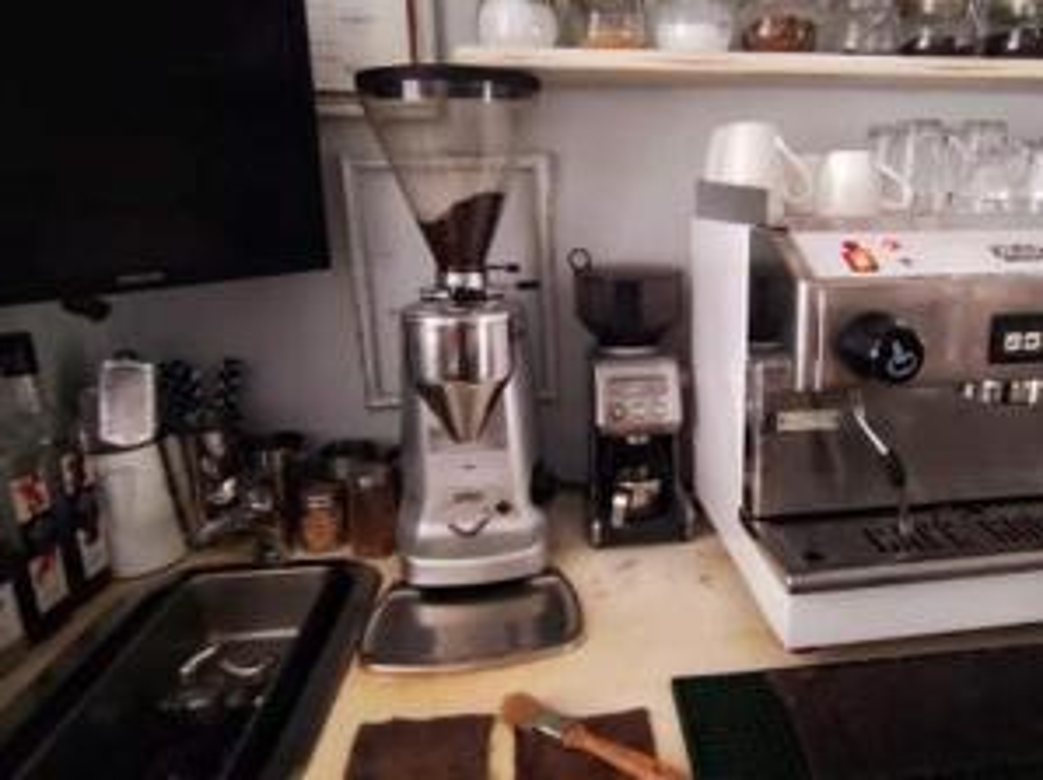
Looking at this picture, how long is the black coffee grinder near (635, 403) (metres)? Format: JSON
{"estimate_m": 0.328}
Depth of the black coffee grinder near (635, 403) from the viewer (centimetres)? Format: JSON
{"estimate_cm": 110.5}
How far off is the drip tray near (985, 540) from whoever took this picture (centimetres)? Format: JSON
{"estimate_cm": 94.9}
